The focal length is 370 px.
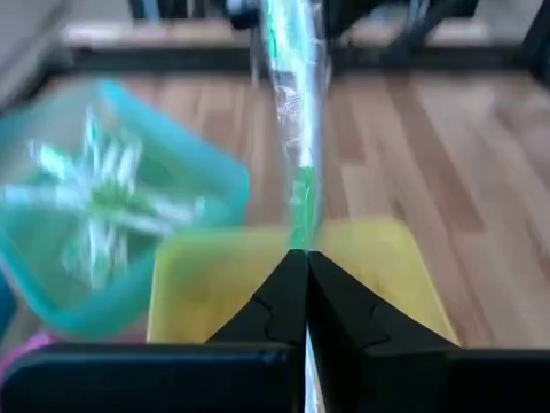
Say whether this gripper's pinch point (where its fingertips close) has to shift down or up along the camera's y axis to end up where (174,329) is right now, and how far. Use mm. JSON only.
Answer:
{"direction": "down", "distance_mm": 72}

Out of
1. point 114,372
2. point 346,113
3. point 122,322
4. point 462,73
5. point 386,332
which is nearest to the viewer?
point 114,372

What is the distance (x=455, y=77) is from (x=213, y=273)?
1.575 ft

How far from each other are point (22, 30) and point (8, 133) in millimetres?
3089

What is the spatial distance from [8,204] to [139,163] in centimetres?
12.2

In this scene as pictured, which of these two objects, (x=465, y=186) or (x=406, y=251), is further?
(x=465, y=186)

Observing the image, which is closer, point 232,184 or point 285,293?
point 285,293

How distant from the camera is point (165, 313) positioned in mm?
257

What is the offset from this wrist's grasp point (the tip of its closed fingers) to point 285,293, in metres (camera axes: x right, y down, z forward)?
(-0.006, -0.002, -0.033)

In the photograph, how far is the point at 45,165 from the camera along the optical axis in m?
0.35

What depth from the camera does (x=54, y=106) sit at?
396 mm

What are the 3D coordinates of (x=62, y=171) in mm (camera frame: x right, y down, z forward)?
(-205, -34, 353)

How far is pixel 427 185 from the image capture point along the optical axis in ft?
1.32

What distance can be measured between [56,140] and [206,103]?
0.641 feet

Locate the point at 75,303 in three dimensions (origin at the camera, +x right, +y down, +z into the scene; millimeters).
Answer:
(-157, 76, 287)

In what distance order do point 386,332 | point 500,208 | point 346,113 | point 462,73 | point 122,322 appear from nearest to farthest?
point 386,332 < point 122,322 < point 500,208 < point 346,113 < point 462,73

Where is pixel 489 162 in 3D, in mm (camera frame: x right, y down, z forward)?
(246, -51, 426)

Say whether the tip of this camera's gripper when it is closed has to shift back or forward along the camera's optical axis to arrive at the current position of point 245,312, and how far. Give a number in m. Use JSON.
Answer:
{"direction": "back", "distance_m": 0.041}

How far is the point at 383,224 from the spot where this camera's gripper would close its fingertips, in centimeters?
18.6

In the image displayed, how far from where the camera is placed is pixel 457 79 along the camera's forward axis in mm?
553

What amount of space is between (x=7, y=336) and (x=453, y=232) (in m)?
0.40

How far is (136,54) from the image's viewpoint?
0.58 meters

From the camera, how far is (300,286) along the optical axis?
0.08m

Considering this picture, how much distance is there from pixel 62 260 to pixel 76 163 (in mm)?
101

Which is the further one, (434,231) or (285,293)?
(434,231)

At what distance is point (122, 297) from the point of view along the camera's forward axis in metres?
0.26

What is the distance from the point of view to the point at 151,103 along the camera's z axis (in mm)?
507
